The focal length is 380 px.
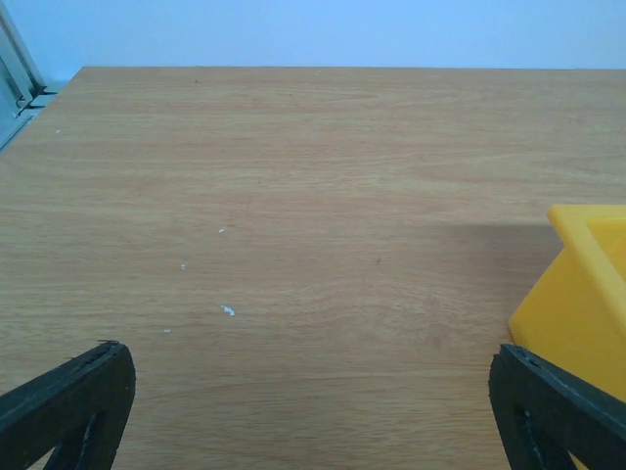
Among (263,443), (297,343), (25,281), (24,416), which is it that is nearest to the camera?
(24,416)

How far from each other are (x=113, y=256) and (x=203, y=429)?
0.399 ft

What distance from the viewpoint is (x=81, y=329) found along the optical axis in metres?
0.197

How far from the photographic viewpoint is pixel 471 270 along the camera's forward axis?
0.226 metres

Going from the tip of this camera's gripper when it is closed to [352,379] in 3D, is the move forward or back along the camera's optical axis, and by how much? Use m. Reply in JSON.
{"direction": "forward", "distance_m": 0.086}

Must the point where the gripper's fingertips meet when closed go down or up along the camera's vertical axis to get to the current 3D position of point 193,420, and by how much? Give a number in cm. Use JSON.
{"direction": "down", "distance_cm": 4.9}

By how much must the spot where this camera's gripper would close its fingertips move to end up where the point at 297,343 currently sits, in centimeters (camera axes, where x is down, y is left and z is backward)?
(2.2, 0.7, -9.8)

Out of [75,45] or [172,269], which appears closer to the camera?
[172,269]

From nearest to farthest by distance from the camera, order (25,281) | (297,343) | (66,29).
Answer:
(297,343) < (25,281) < (66,29)

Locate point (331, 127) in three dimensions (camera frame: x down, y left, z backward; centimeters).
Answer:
(-9.1, -1.8, -33.3)

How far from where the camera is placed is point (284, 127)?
33.2cm

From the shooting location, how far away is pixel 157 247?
9.33 inches

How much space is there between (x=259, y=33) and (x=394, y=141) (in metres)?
0.195

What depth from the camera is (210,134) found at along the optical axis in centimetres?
32.4

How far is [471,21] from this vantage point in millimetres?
388

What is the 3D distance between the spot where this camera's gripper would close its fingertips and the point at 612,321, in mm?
98

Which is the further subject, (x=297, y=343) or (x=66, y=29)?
(x=66, y=29)

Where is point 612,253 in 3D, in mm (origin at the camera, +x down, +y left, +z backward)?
(8, -121, -152)

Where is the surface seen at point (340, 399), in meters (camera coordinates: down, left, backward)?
(0.076, -0.014, -0.175)

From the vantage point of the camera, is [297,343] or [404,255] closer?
[297,343]

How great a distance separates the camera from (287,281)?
0.721 ft

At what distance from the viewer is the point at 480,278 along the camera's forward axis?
22.2 cm

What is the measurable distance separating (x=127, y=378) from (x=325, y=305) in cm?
12.7

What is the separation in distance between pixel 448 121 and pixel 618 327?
26.0cm

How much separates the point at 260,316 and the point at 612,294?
15.0 centimetres

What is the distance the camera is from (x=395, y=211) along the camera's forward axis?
26.1 centimetres
